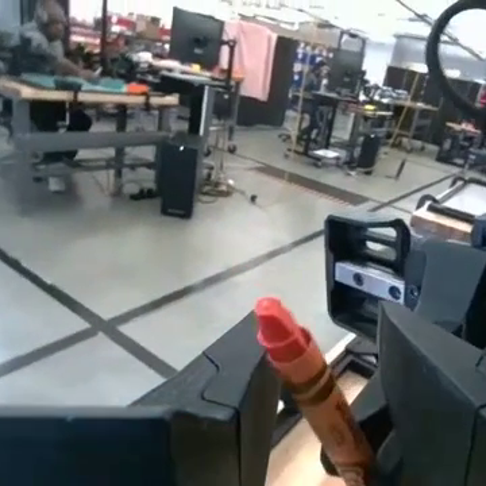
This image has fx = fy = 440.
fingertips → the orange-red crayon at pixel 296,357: 3.5 cm
